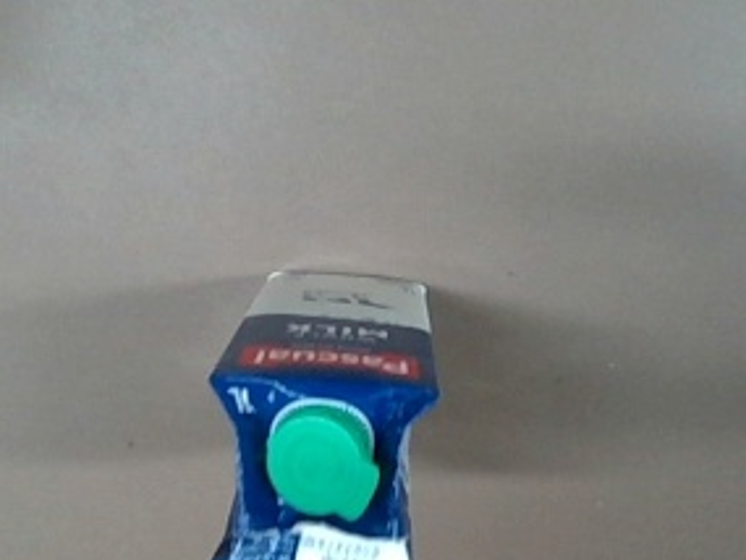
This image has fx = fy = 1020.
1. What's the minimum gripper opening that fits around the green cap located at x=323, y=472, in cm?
The green cap located at x=323, y=472 has a width of 3 centimeters.
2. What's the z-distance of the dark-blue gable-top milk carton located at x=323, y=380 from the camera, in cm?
The depth of the dark-blue gable-top milk carton located at x=323, y=380 is 31 centimeters.
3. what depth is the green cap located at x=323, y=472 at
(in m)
The camera is separated from the green cap located at x=323, y=472 by 0.30 meters.
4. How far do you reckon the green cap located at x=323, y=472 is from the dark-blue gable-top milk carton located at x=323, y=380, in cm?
The green cap located at x=323, y=472 and the dark-blue gable-top milk carton located at x=323, y=380 sit about 3 centimeters from each other.
